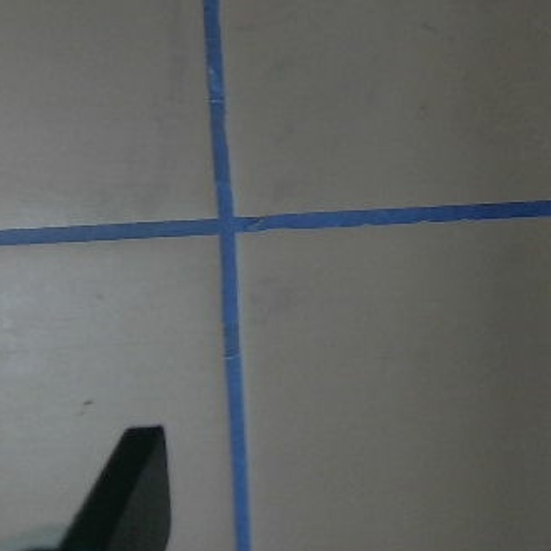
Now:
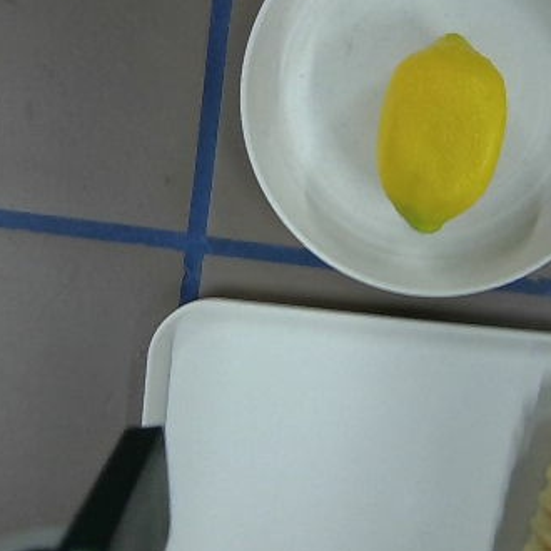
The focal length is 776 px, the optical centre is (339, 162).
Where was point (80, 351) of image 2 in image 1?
[524, 316]
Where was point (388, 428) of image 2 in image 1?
out of view
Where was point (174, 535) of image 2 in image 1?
out of view
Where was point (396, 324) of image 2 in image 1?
out of view
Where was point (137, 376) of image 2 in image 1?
out of view
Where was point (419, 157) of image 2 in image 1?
out of view
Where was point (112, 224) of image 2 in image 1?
[537, 202]
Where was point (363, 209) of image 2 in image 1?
out of view
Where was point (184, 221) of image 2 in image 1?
out of view
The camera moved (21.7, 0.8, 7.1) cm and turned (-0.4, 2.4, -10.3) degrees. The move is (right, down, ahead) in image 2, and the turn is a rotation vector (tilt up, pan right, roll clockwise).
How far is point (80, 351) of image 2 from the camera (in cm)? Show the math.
In image 1: (524, 316)
Lens distortion: small
With the camera's turn undone = (524, 316) rotated by (0.4, -2.4, 10.3) degrees = (460, 337)
Disparity in x = 460 - 80 = 380 px
Pixels from centre = 460 - 339 = 121 px
Depth = (focal length × move right - pixels from centre × move ahead) / disparity = (776 × 21.7 - 121 × 7.1) / 380 = (16839.2 - 859.1) / 380 = 15980.1 / 380 = 42.1 cm
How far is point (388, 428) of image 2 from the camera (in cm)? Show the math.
In image 1: out of view, so can't triangulate
Estimated depth ≈ 42.9 cm
